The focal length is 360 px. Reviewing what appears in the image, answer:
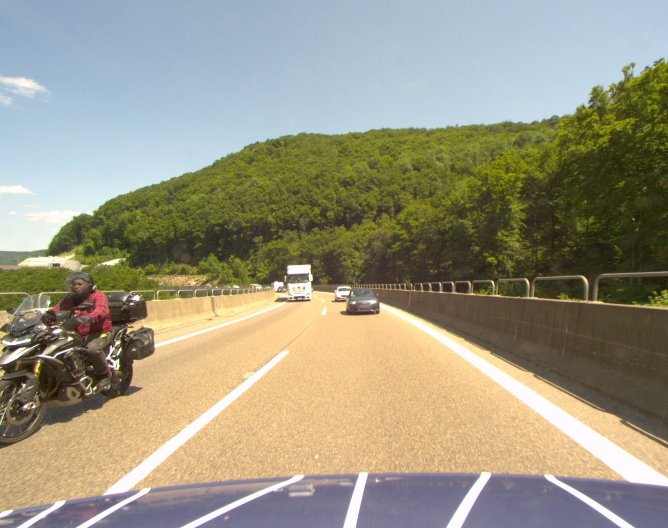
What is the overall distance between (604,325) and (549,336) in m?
1.37

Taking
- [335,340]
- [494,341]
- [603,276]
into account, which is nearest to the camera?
[494,341]

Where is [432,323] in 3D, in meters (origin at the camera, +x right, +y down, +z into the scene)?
(3.98, 2.40, 14.20)

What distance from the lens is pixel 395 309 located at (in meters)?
22.8

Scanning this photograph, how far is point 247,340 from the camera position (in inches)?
463

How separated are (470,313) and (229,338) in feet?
25.7

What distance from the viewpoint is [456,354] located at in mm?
7912

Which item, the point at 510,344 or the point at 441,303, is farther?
the point at 441,303

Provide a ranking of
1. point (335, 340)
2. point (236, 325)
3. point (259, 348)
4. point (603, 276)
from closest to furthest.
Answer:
point (259, 348) → point (335, 340) → point (236, 325) → point (603, 276)

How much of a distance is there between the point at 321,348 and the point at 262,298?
27.2 metres

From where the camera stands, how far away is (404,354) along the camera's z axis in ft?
26.6

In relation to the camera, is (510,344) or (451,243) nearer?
(510,344)

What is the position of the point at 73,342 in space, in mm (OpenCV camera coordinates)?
(-3117, 962, 4586)

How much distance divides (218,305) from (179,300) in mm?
4867

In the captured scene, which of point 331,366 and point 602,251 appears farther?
point 602,251

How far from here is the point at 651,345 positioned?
3.66 metres

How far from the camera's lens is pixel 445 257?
78248 millimetres

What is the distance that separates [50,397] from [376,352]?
19.8 ft

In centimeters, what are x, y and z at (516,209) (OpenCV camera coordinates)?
(3401, -1001, 6599)

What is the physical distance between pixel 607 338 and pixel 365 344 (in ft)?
20.6

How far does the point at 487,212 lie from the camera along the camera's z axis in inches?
2823

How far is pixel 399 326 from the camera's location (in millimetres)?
13440

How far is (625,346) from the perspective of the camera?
405 cm
